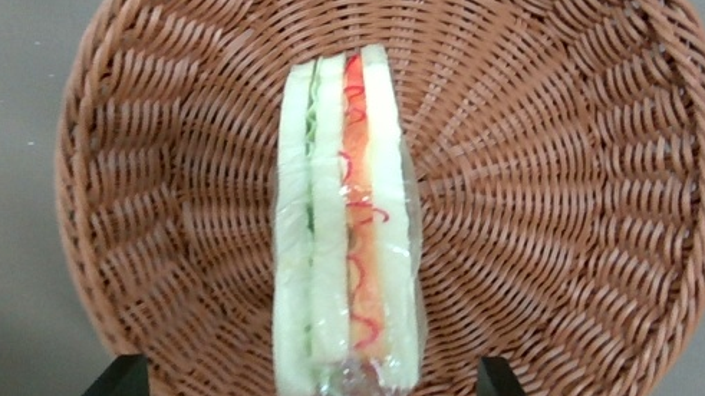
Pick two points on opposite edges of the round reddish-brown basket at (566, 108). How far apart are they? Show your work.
Actual size ≈ 29.0 cm
Opposite edges: (85, 306), (702, 29)
Apparent size = √((702 - 85)² + (306 - 29)²) = 676 px
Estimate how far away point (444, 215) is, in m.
0.283
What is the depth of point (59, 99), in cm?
29.2
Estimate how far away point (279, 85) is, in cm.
27.2
